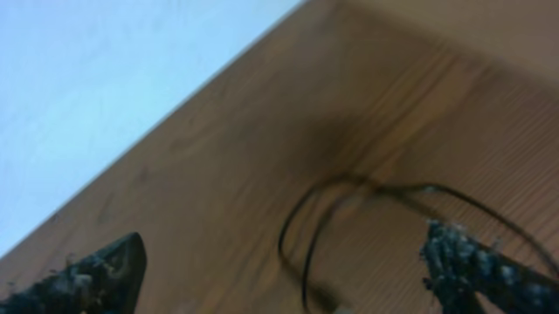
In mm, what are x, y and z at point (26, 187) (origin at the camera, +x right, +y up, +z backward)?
(-396, -51, -444)

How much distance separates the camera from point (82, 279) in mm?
66

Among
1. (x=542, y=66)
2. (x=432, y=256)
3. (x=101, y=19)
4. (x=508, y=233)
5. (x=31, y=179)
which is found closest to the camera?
(x=432, y=256)

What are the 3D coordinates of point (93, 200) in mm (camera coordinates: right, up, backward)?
(-304, -74, -467)

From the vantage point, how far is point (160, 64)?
1.450 feet

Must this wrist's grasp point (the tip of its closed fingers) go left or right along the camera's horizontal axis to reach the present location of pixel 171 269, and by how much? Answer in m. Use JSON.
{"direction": "left", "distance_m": 0.134}

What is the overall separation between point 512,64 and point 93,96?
54.4 centimetres

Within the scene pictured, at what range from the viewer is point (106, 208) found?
448mm

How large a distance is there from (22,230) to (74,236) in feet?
0.402

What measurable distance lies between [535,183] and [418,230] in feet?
0.365

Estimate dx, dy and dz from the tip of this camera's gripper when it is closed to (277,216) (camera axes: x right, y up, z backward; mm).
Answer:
(1, -38, -243)

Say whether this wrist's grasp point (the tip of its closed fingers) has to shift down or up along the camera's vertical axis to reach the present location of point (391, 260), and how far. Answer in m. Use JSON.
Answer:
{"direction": "down", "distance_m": 0.067}

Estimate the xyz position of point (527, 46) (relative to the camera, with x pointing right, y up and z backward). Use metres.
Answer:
(0.277, 0.121, -0.311)

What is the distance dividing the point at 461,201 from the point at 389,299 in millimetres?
117

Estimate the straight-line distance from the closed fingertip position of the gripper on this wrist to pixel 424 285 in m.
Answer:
0.224

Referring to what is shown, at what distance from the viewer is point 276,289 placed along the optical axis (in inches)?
11.89

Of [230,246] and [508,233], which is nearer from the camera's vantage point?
[508,233]

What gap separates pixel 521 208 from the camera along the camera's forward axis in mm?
253

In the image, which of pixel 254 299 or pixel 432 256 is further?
pixel 254 299

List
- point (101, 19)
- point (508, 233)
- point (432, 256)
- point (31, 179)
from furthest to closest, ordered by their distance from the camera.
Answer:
1. point (31, 179)
2. point (101, 19)
3. point (508, 233)
4. point (432, 256)

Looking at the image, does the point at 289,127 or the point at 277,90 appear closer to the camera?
the point at 289,127

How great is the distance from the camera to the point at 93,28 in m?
0.368

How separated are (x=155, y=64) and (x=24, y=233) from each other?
0.380m

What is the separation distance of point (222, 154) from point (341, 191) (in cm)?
18.1

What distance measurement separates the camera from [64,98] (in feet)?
1.307

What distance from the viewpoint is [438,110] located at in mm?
320

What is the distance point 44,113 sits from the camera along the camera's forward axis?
1.297 feet
